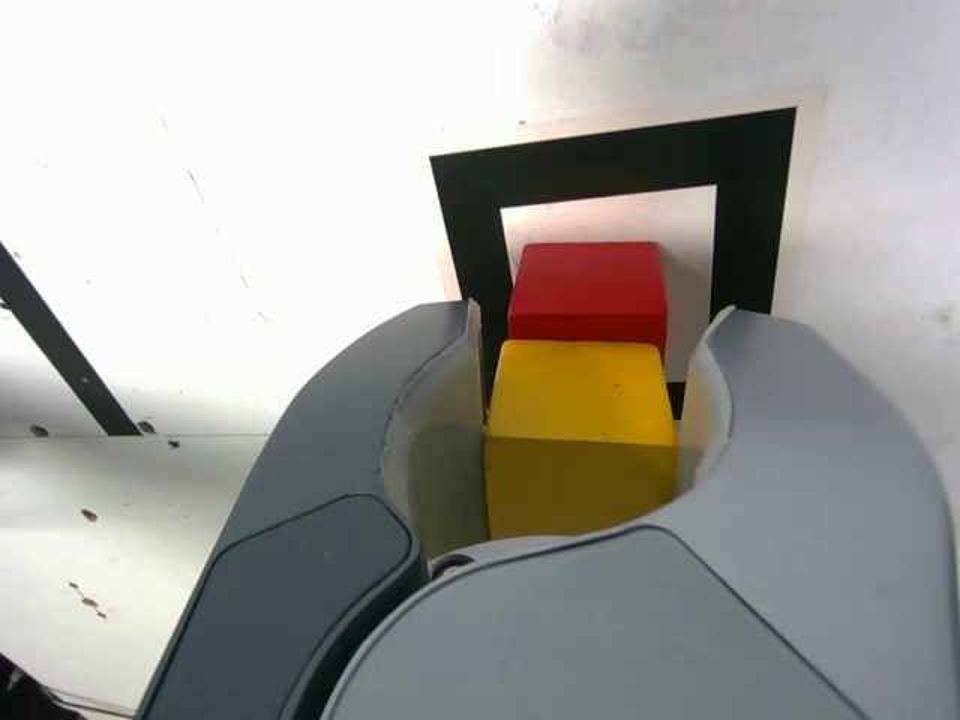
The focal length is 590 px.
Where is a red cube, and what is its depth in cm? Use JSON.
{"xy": [578, 291], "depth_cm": 15.6}
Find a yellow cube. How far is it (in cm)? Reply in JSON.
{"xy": [578, 446], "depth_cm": 12.0}
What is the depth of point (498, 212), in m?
0.176
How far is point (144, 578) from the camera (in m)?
0.362
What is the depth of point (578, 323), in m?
0.149
